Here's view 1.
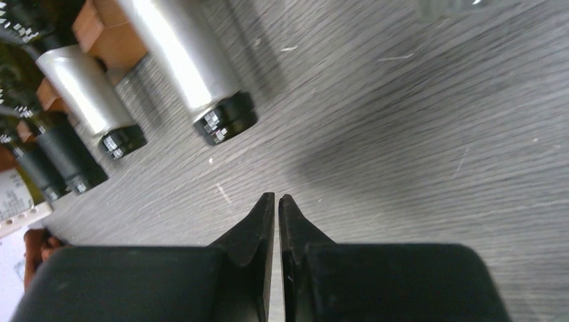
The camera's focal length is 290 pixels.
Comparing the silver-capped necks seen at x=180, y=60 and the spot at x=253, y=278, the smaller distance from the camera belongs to the spot at x=253, y=278.
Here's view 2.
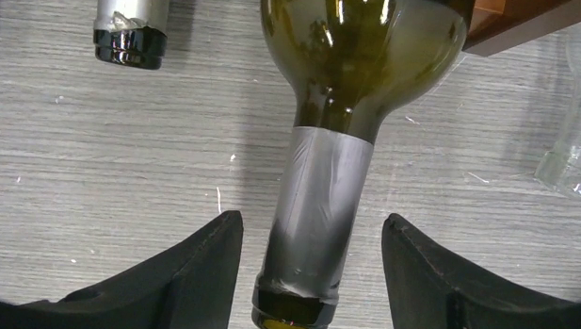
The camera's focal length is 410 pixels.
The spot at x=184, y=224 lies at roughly 221 millimetres from the camera.
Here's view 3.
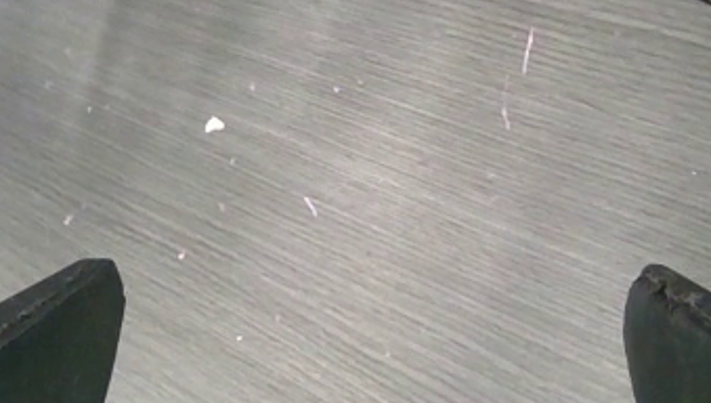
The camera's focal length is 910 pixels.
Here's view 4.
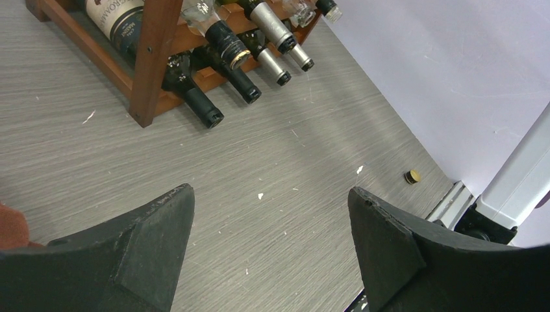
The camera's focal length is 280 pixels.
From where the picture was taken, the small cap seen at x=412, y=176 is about 590 millimetres away.
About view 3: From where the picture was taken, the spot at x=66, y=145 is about 471 millimetres away.
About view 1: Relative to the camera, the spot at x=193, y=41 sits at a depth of 112 millimetres.
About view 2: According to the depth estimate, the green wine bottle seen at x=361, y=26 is 118 millimetres from the camera.
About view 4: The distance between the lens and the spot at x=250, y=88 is 448 millimetres.
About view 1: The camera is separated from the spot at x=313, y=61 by 129 millimetres.
